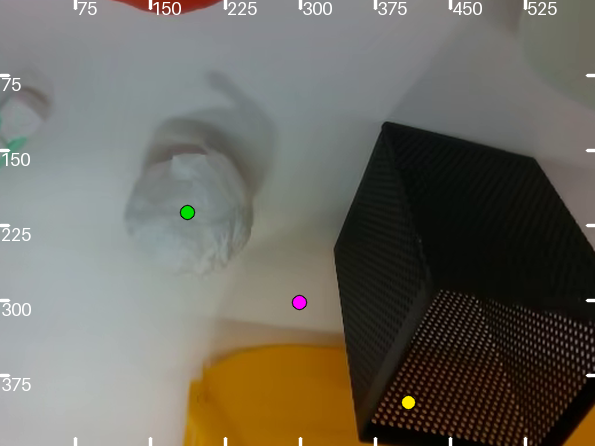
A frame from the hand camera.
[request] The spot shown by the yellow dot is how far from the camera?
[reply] Approximately 10.2 in.
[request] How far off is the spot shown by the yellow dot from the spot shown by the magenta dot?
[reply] Estimated: 4.0 in.
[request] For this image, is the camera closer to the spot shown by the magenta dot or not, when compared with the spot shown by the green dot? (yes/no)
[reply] No
